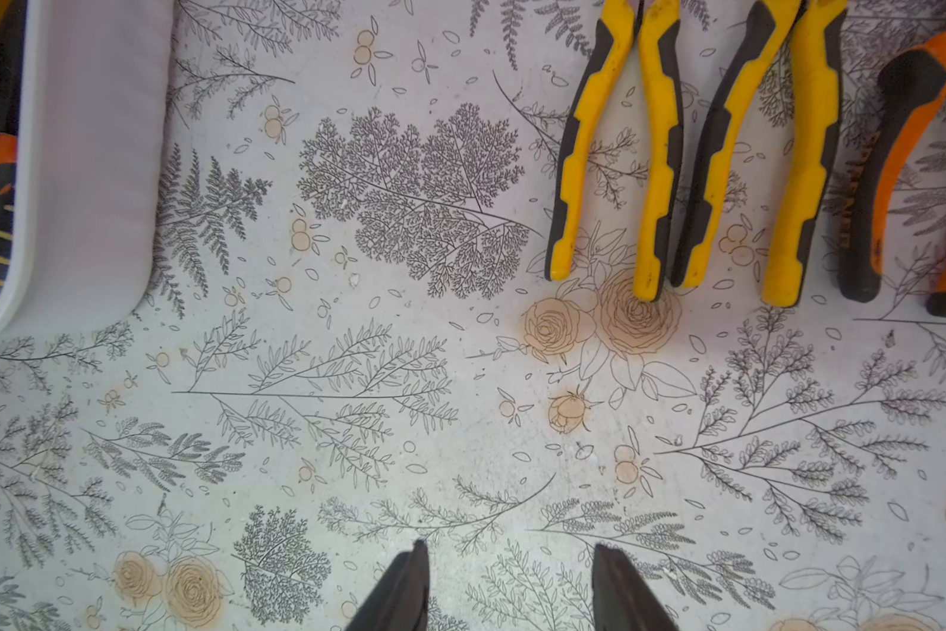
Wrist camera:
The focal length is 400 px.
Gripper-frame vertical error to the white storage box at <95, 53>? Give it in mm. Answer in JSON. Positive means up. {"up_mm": 120}
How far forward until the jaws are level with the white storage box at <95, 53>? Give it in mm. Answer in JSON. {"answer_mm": 157}
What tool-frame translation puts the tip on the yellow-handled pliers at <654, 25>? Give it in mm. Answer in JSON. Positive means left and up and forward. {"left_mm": -63, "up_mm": 128, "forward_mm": 152}
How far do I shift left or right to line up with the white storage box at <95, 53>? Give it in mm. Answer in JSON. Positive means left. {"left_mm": 191}
